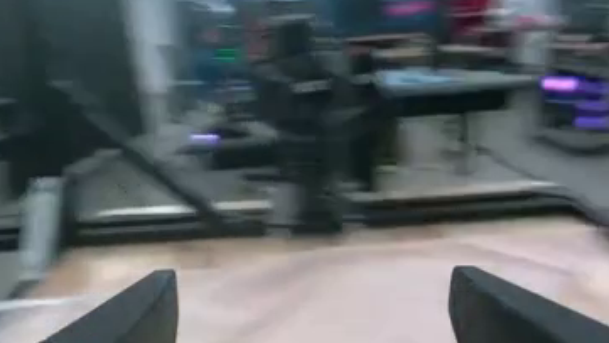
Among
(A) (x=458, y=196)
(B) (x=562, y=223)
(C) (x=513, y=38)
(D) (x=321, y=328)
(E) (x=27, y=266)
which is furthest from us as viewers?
(C) (x=513, y=38)

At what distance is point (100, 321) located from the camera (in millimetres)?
77

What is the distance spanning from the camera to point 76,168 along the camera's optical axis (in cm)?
76.7

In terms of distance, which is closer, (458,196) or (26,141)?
(26,141)

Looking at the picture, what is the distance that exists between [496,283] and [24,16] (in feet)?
2.44

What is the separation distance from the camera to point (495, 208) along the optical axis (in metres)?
0.81

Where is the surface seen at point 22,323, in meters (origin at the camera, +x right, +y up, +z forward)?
(-0.235, -0.126, 0.435)

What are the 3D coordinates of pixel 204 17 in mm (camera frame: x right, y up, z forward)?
(-747, 1139, 4090)

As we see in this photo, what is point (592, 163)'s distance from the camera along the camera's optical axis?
4.27 meters

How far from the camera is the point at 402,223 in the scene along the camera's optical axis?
798 millimetres

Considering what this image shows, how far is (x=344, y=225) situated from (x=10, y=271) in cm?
45.9

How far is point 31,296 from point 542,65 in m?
4.97

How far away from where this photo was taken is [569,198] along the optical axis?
0.82m

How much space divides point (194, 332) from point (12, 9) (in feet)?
1.57

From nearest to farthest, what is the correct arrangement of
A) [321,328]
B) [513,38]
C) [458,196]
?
[321,328]
[458,196]
[513,38]

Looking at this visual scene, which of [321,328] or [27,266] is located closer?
[321,328]

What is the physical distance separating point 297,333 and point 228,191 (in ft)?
1.85

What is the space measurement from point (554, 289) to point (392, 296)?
0.555 feet

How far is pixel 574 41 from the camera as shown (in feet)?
15.68

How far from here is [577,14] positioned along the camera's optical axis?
4.75 m

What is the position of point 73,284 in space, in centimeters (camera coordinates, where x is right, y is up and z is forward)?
(-28.3, -13.8, 64.7)

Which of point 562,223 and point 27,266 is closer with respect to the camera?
point 27,266

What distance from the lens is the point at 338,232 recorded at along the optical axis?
0.78 metres
